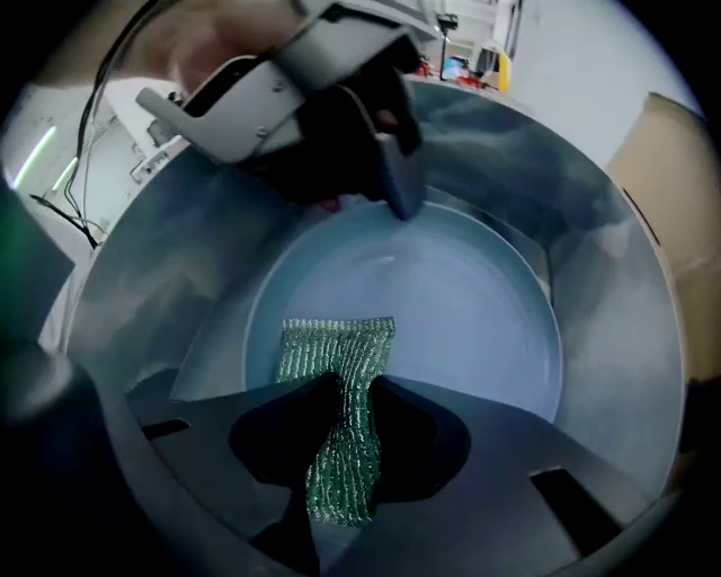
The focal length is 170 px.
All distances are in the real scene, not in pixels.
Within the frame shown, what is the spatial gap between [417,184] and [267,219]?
0.161m

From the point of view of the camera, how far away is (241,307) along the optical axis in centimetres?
16.1

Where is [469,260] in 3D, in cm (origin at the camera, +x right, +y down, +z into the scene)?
(10.0, -2.6, 13.9)

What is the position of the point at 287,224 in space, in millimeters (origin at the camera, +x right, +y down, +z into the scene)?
(-84, -77, 188)

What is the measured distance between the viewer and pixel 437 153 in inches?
6.01

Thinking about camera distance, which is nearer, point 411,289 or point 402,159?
point 402,159

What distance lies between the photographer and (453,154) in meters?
0.145

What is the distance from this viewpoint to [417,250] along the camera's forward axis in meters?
0.147

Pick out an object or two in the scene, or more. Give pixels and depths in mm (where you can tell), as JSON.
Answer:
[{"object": "green mesh scrubber", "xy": [356, 366]}, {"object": "plate", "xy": [450, 303], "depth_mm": 136}]

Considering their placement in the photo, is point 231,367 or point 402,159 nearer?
point 402,159

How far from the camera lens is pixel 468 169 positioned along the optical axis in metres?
0.150

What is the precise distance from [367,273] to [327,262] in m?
0.037

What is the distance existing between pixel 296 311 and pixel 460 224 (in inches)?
6.35

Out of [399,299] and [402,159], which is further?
[399,299]

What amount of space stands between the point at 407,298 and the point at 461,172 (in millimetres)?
163

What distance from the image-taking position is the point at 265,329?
12.8cm

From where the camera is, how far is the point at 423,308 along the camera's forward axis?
13.7cm

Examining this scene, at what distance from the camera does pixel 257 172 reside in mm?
90
